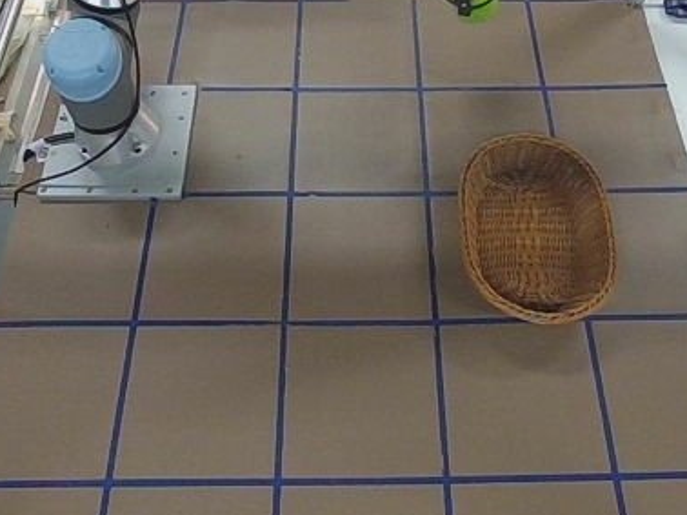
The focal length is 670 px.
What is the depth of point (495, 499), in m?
0.933
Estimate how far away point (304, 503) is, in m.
0.934
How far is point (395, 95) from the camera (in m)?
1.296
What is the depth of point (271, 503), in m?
0.933
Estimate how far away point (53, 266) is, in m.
1.115
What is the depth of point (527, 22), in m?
1.390
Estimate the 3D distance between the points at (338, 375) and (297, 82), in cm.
59.0
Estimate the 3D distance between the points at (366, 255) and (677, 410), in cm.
52.5
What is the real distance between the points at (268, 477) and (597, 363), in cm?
52.1
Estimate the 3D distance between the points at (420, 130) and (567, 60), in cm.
34.8
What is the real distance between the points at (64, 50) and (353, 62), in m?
0.543
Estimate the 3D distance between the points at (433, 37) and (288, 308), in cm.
65.2
